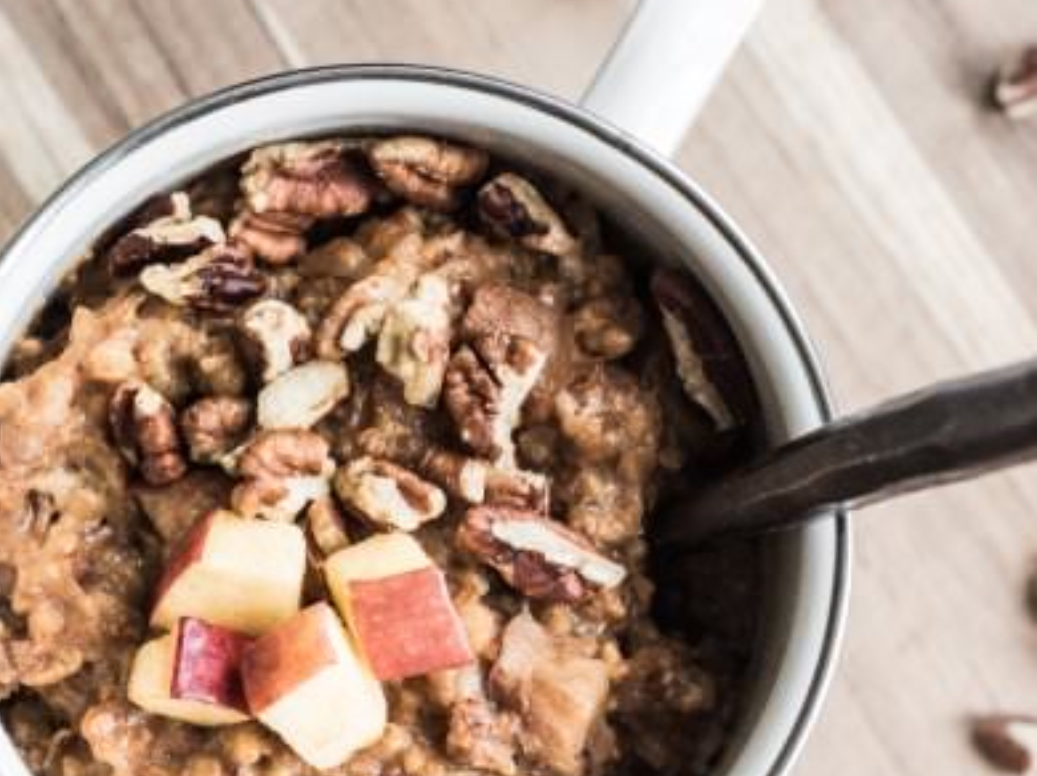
What width must the gripper clear to close on the chopped pecan seen at (498,368), in mm?
=> Around 9 mm across.
How long is the chopped pecan seen at (498,368) in reality, in mm?
=> Roughly 17 mm at its longest.
